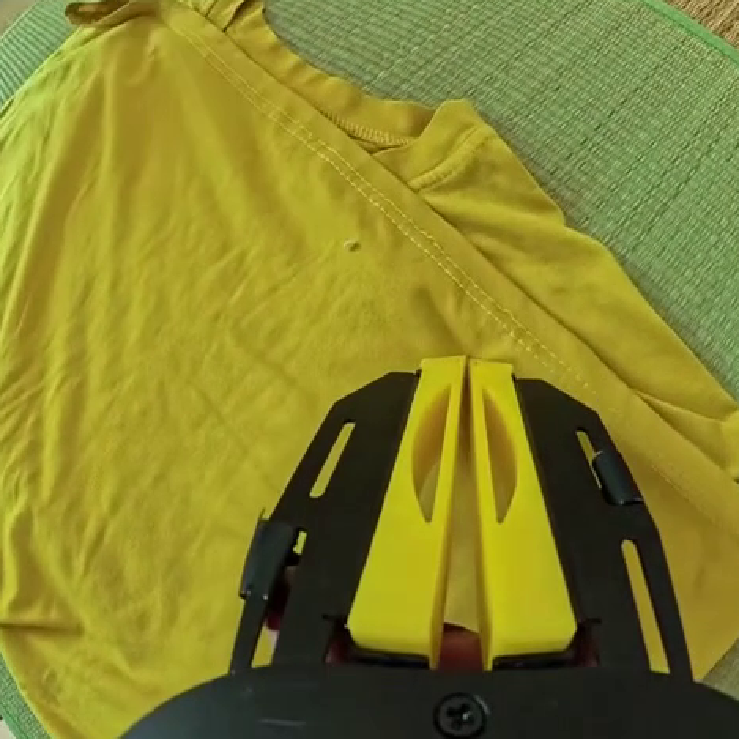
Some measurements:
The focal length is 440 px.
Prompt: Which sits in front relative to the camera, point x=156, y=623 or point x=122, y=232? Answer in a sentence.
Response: It's point x=156, y=623.

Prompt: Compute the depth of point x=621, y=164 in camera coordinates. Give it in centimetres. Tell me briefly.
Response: Approximately 20.0 cm.

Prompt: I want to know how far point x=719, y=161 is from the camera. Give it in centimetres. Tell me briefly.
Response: About 18.6 cm.

